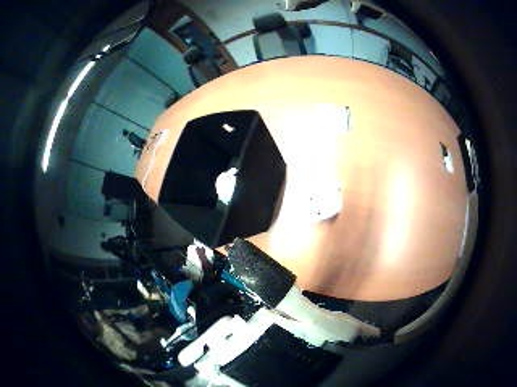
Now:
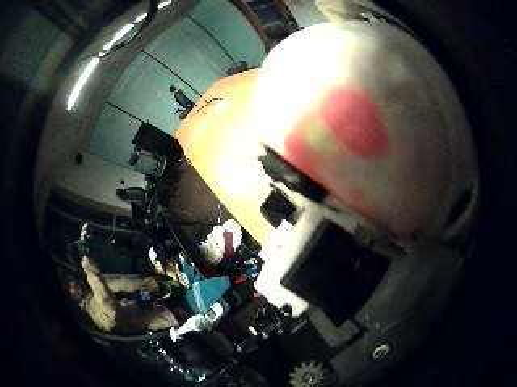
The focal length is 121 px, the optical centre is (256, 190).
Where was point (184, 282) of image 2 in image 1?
[167, 299]
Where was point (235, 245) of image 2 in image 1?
[209, 257]
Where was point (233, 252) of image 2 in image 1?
[209, 264]
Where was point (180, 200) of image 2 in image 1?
[158, 237]
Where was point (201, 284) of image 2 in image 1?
[174, 293]
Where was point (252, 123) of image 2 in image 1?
hidden
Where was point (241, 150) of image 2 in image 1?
hidden
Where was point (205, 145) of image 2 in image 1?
[155, 177]
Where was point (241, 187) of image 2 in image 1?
hidden
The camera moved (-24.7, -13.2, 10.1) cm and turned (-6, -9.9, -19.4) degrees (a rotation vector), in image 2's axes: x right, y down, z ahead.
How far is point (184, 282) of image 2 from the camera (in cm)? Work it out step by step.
In image 1: (167, 299)
Lens distortion: too large to triangulate
Depth ≈ 58.0 cm
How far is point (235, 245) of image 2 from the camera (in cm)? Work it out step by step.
In image 1: (209, 257)
Lens distortion: too large to triangulate
Depth ≈ 111.5 cm
